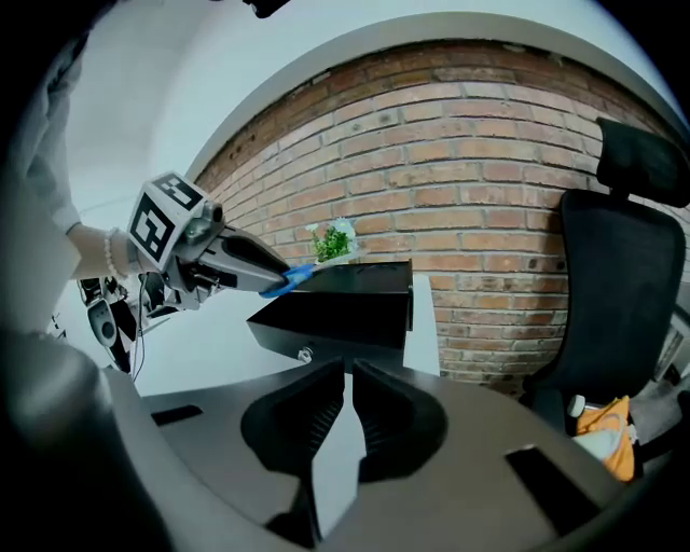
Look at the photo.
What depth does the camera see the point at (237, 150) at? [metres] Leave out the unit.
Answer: 0.587
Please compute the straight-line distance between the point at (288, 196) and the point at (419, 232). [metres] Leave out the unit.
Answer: 0.485
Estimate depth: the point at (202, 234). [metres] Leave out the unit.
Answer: 0.144
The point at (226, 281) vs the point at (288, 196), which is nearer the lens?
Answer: point at (226, 281)
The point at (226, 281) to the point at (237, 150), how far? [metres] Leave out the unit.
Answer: 0.856
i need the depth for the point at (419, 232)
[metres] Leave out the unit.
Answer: 0.425
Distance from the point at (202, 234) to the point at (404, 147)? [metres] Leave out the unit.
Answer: 0.486
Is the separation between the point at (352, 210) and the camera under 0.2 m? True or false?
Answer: False.
